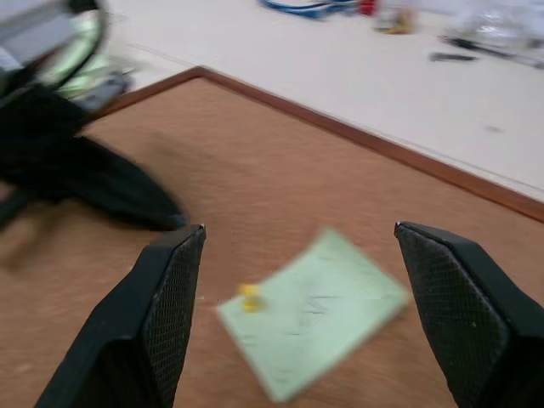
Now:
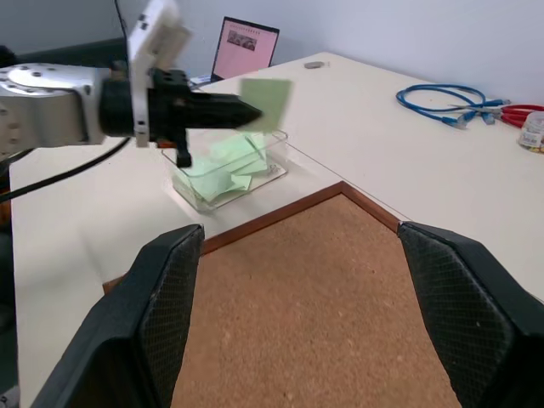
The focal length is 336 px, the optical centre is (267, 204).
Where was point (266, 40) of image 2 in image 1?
out of view
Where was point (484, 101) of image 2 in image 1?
out of view
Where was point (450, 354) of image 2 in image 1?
on the gripper
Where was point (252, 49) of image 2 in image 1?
out of view
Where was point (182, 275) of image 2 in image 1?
on the gripper
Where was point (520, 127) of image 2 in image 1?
[375, 15]
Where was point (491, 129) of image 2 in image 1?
[350, 19]
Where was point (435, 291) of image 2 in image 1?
on the gripper
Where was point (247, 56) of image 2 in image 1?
out of view
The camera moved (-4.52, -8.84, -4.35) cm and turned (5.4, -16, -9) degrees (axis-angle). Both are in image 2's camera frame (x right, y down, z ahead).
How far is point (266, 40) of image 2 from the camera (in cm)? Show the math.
Match in image 1: out of view, so can't triangulate
Depth by eye ~ 106.7 cm
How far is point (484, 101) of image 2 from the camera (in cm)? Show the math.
Match in image 1: out of view, so can't triangulate
Depth by eye ~ 59.3 cm
